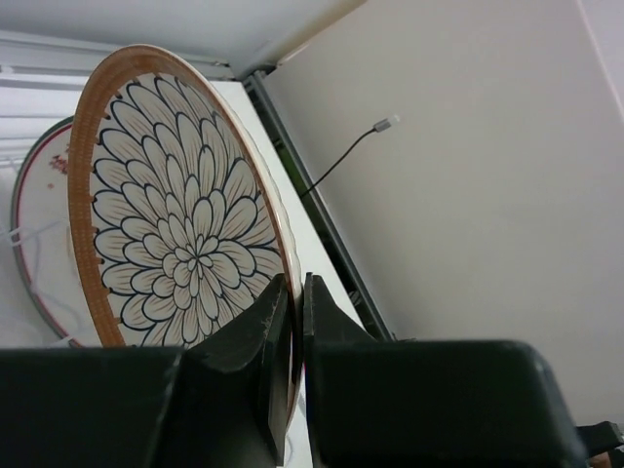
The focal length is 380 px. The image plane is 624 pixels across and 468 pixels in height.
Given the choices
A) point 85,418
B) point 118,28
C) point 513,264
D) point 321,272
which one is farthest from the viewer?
point 513,264

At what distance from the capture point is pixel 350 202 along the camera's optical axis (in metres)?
0.929

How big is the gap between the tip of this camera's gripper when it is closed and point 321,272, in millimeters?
566

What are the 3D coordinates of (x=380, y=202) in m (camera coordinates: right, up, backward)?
(0.152, 0.075, -0.896)

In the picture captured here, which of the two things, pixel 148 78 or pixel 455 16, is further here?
pixel 455 16

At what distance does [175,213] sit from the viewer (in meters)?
0.205

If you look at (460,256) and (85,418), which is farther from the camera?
(460,256)

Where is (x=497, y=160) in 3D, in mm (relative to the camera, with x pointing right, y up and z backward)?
(367, 149, -765)

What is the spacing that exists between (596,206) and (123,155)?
81.5 cm

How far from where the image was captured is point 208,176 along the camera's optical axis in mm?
183

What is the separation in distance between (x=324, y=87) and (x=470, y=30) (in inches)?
12.49

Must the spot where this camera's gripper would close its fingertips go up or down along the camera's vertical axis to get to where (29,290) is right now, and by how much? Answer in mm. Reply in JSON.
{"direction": "down", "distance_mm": 28}

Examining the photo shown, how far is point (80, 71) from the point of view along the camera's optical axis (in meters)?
0.441

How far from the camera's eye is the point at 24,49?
1.324ft

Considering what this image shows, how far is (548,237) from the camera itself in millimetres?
769

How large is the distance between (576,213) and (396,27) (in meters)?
0.512

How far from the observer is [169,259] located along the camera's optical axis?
21.3 centimetres

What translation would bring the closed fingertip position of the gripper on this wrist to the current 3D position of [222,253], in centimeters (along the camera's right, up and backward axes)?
(-3.9, 0.9, -4.0)

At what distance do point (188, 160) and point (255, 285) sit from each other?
7.0 centimetres

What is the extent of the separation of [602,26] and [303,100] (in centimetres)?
57.4

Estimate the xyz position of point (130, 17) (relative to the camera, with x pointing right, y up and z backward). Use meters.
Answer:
(-0.246, 0.288, -0.501)

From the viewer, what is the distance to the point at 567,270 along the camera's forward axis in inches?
30.47

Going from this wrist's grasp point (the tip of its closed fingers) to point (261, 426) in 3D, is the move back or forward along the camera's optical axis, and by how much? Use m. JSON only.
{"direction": "back", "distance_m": 0.082}

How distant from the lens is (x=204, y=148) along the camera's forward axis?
179mm

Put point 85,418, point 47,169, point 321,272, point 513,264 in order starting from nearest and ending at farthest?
1. point 85,418
2. point 47,169
3. point 321,272
4. point 513,264

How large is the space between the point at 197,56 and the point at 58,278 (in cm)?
49.0

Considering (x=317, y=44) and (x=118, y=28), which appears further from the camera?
(x=317, y=44)
